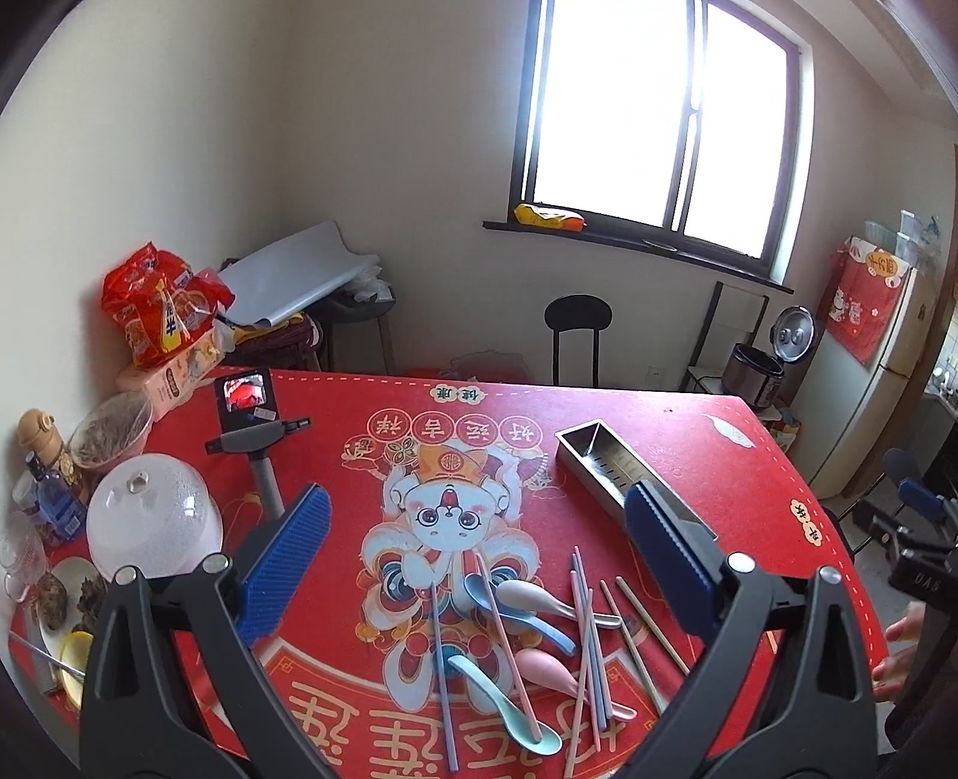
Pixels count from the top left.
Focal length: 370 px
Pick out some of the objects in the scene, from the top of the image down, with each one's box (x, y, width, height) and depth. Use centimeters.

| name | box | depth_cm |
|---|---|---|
| black chair | [306, 286, 91, 89] | 104.5 |
| black chair | [544, 295, 69, 93] | 114.2 |
| rice cooker | [721, 306, 94, 104] | 121.3 |
| plastic spoon | [464, 573, 113, 84] | 36.2 |
| plastic spoon | [496, 580, 126, 50] | 35.4 |
| plastic spoon | [515, 648, 122, 73] | 28.6 |

